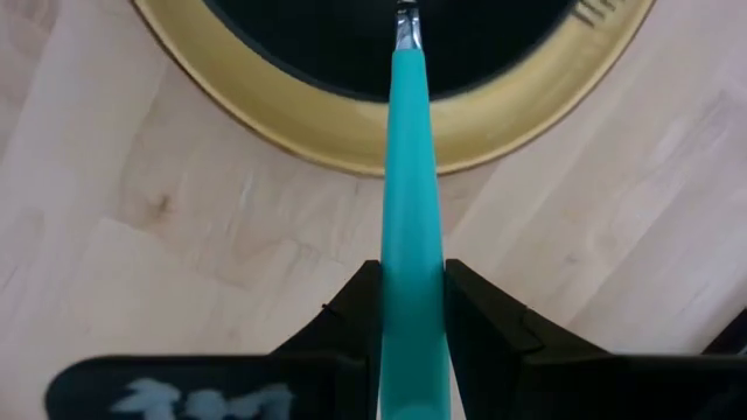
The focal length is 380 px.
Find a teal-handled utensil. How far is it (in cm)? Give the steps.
Position in the image: (411, 152)
Edges: (383, 210), (439, 210)
Size in pixels = 439 − 383 = 56 px
True size ≈ 1.6 cm
Depth = focal length × true size / size in pixels = 380 × 1.6 / 56 = 10.9 cm
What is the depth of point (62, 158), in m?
0.188
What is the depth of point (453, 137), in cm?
20.1
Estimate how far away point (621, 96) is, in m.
0.239
